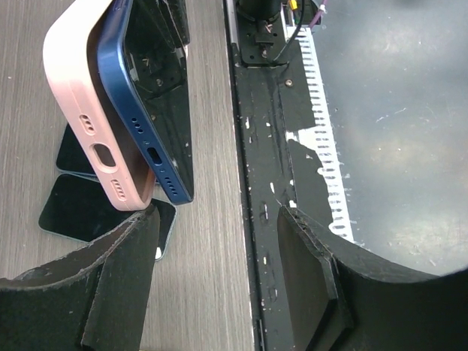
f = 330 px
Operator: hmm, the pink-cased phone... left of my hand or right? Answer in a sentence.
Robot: Aligning the TCP with the pink-cased phone requires a shift to the left.
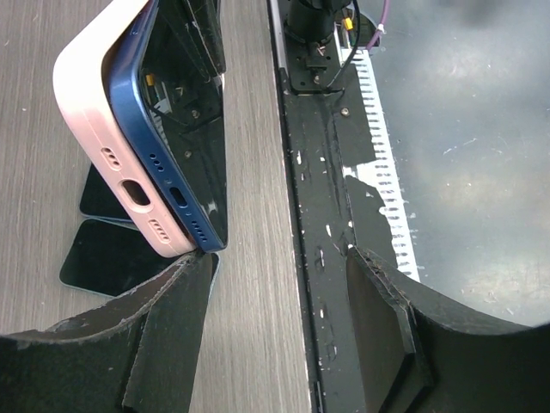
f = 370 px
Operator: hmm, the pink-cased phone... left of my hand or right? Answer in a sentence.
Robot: Aligning the TCP with the pink-cased phone requires a shift to the left.
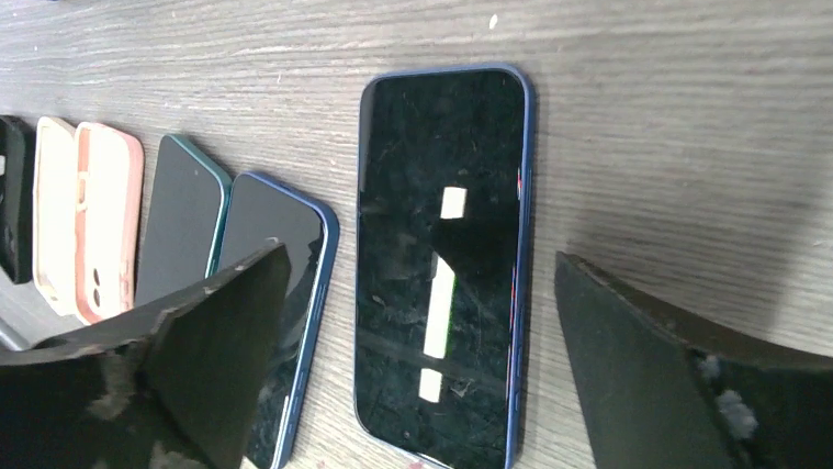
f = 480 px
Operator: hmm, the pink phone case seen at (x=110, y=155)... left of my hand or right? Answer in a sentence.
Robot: Aligning the TCP with the pink phone case seen at (x=110, y=155) requires a shift to the left.
